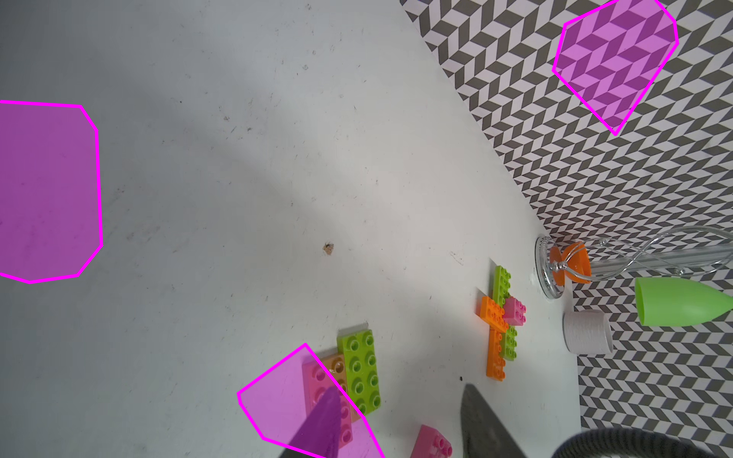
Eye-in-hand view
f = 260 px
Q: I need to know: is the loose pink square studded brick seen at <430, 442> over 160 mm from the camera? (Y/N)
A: Y
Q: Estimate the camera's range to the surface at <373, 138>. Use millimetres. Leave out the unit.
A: 304
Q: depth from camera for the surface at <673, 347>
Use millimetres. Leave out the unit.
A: 619
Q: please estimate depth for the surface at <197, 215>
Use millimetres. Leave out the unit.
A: 171
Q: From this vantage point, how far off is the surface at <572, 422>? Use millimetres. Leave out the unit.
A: 594
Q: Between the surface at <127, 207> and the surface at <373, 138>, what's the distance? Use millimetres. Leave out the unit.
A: 228
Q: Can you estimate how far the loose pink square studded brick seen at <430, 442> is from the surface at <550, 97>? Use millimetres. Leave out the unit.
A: 535
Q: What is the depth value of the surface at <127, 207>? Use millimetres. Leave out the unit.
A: 149
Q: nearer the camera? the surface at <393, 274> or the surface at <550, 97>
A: surface at <393, 274>
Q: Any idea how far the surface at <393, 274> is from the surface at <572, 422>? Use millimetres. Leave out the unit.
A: 635
